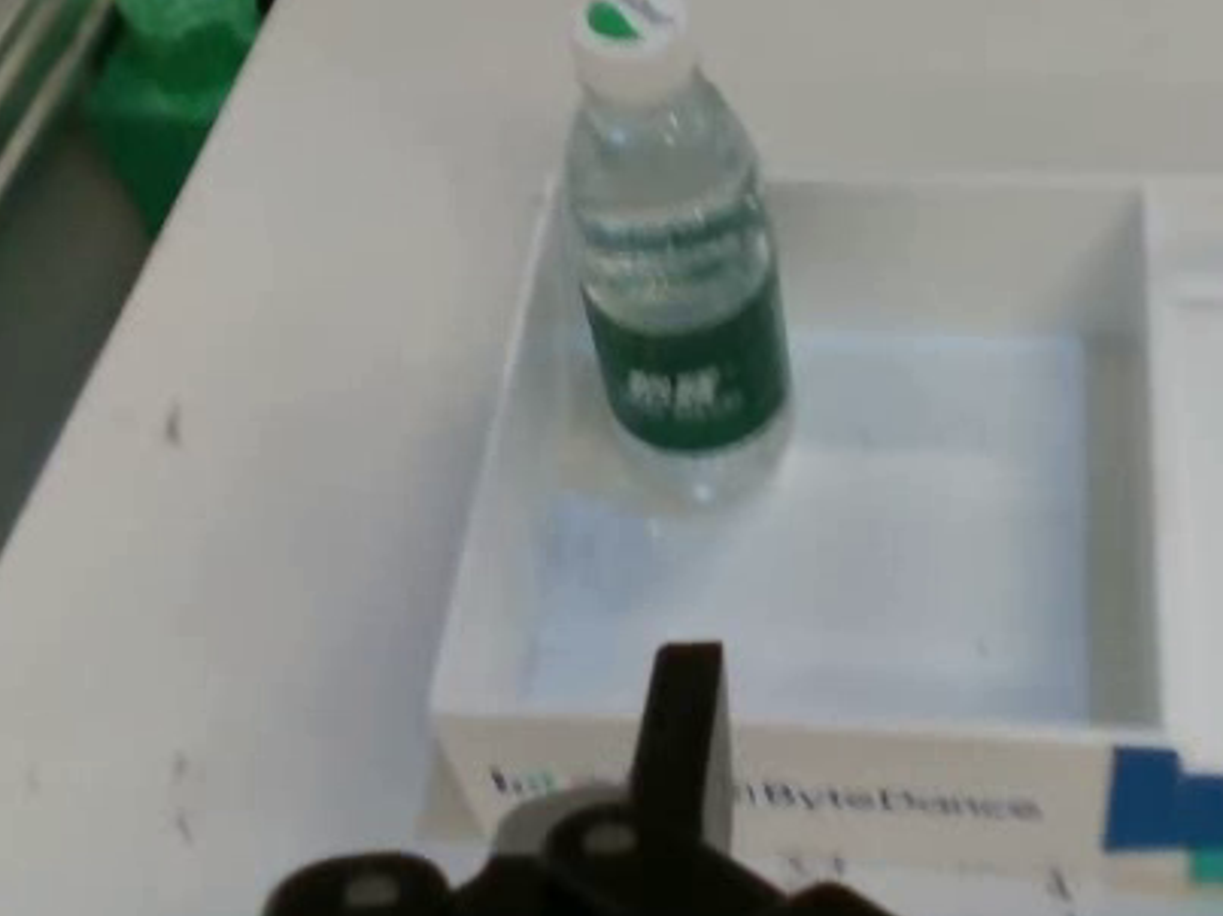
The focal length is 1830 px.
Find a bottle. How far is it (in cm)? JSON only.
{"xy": [663, 177], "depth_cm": 49.8}
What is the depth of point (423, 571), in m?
0.604
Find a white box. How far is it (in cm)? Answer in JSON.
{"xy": [1048, 532], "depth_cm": 59.2}
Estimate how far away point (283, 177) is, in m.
0.725
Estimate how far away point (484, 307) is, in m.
0.675
